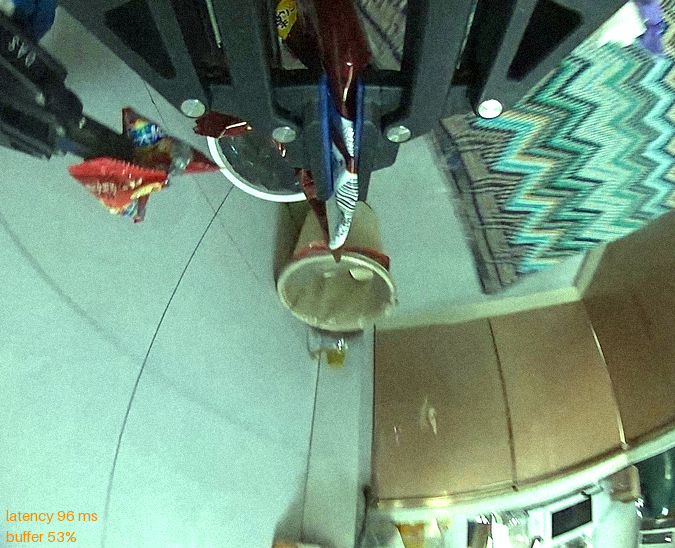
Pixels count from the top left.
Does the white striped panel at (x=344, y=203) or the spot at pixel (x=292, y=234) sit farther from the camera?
the spot at pixel (x=292, y=234)
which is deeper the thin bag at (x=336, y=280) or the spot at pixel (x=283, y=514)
the thin bag at (x=336, y=280)
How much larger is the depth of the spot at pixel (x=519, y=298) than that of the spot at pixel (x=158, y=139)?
about 90.4cm
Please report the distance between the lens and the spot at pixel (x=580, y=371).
about 75.9cm
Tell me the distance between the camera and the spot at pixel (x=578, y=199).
about 23.3cm
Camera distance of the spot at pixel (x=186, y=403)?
about 36.2cm
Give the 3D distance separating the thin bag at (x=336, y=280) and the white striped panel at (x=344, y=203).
about 74.0cm
